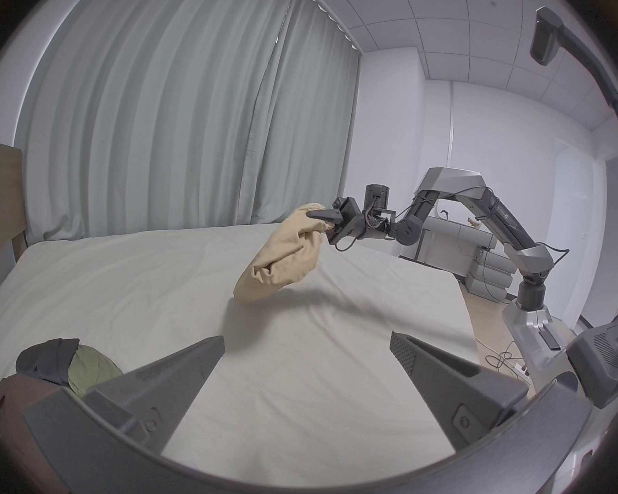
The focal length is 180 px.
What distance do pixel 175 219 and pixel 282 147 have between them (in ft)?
3.219

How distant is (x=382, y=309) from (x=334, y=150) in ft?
6.133

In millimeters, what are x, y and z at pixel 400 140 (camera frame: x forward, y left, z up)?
(1765, -1082, 1251)

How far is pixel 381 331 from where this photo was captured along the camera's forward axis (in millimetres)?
400

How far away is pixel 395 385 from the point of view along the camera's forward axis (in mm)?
251

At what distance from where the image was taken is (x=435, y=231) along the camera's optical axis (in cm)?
217.7

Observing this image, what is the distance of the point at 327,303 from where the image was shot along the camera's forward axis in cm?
48.4

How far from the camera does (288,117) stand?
1277 mm

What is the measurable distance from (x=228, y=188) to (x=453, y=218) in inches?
103.95

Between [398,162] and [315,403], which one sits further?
[398,162]

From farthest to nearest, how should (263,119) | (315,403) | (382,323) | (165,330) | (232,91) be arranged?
(263,119) > (232,91) > (382,323) > (165,330) > (315,403)

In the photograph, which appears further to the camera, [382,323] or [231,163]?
[231,163]

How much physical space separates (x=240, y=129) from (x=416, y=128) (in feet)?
6.532

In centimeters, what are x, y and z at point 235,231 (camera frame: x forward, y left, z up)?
(109.0, 47.3, 9.9)

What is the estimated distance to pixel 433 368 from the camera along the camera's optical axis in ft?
0.187

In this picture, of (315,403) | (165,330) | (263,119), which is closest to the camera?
(315,403)

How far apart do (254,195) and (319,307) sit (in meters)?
1.094

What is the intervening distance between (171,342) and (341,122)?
233.2 cm

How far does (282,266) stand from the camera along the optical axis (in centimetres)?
23.2

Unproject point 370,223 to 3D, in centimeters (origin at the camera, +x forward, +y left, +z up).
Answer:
(38.5, -13.8, 5.3)

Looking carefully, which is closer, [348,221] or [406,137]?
[348,221]

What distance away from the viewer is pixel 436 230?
2.090 meters

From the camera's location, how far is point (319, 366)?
28.5 cm
